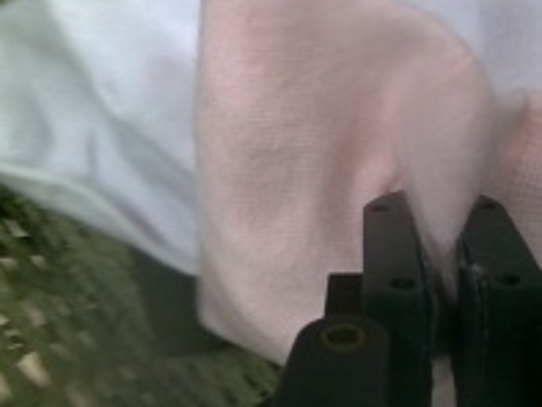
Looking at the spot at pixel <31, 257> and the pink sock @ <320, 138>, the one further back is the spot at pixel <31, 257>.
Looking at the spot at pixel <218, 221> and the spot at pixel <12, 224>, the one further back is the spot at pixel <12, 224>.
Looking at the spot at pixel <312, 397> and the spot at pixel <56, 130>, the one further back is the spot at pixel <56, 130>.
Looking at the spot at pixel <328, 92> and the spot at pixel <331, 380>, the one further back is the spot at pixel <328, 92>.
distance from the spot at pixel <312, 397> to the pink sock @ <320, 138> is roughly 56 mm
